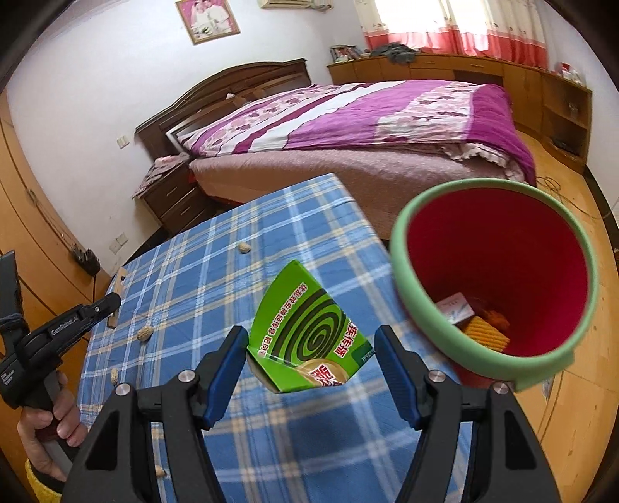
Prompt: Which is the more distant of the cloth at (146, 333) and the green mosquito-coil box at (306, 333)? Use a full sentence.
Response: Of the cloth at (146, 333) and the green mosquito-coil box at (306, 333), the more remote from the camera is the cloth.

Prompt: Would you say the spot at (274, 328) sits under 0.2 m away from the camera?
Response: Yep

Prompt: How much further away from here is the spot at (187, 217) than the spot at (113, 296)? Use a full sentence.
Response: In this image, the spot at (187, 217) is behind the spot at (113, 296) by roughly 1.406 m.

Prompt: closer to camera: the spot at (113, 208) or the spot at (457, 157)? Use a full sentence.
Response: The nearer to the camera, of the spot at (113, 208) and the spot at (457, 157), is the spot at (457, 157).

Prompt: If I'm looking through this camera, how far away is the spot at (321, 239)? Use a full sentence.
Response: The spot at (321, 239) lies at roughly 0.295 m from the camera.

